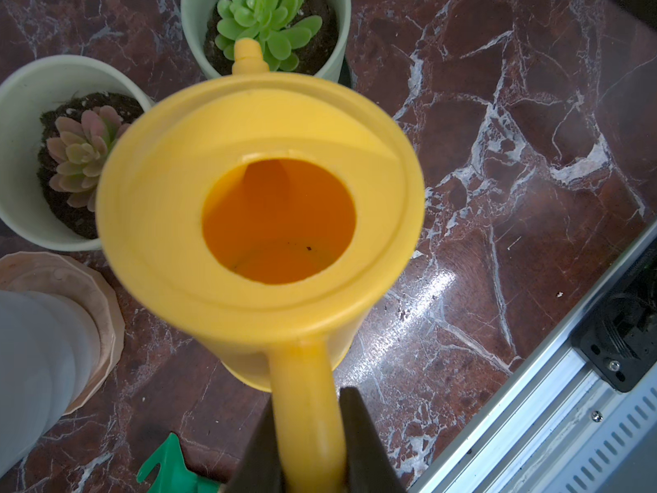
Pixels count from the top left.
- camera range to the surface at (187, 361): 0.254 meters
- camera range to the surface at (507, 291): 0.280 meters
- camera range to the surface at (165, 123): 0.077 meters
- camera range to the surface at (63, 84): 0.158 meters
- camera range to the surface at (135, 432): 0.250 meters
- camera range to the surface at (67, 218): 0.175 meters
